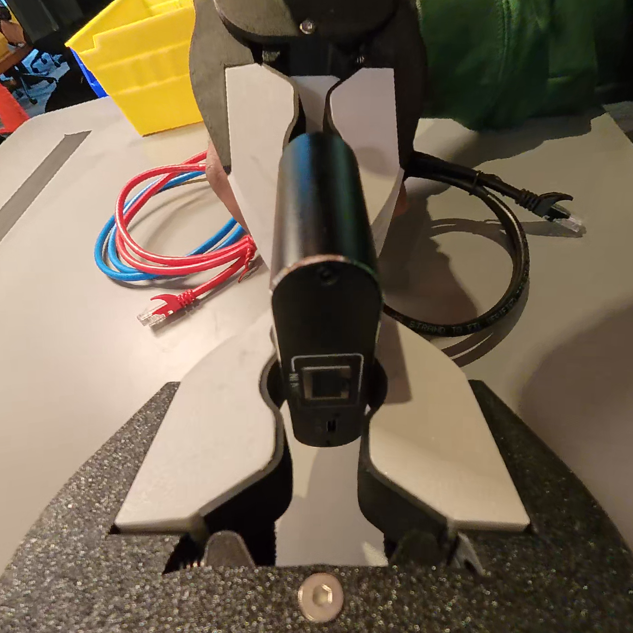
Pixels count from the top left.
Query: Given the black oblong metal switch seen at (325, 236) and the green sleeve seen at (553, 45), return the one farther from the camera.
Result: green sleeve
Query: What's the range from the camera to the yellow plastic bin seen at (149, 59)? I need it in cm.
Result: 41.2
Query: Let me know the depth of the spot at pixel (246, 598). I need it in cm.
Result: 4.7
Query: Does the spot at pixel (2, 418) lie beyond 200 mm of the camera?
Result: yes
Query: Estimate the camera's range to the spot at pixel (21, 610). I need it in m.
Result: 0.050
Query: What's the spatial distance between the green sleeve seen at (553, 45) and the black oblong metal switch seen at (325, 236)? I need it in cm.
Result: 29.2
